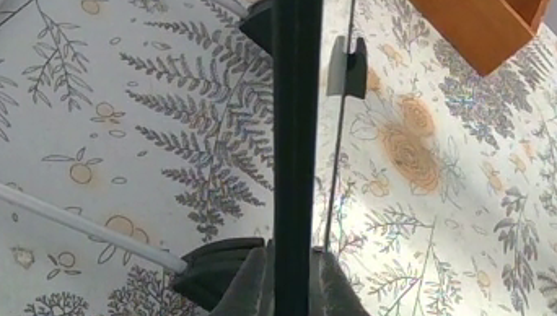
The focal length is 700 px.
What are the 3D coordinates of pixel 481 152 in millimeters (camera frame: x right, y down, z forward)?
(131, -3, 448)

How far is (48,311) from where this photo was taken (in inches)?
8.41

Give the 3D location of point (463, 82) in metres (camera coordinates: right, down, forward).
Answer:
(0.132, -0.054, 0.494)

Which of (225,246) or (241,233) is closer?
(225,246)

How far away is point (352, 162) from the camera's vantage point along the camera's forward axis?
355 mm

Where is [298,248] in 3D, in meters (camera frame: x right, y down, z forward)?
(0.003, 0.014, 0.105)

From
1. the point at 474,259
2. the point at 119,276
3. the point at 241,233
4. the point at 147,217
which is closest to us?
the point at 119,276

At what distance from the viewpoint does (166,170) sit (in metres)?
0.28

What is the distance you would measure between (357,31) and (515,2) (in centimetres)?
20.1

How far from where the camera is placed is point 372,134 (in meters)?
0.38

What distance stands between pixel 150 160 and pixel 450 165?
0.677 ft

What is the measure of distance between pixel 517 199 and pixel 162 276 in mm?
276

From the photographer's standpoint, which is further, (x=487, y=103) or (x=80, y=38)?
(x=487, y=103)

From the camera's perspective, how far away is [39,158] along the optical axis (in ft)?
0.80

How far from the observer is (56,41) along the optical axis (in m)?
0.28

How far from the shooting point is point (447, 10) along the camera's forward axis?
0.51 m

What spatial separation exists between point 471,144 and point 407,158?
7.7 centimetres

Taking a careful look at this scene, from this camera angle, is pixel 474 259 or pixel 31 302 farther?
pixel 474 259

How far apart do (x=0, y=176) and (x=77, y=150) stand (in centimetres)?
3.1

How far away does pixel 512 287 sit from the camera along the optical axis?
1.242ft

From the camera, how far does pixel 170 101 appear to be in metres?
0.30

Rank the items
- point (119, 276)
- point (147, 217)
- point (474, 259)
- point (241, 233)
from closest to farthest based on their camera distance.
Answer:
point (119, 276) < point (147, 217) < point (241, 233) < point (474, 259)

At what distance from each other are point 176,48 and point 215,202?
0.270 ft
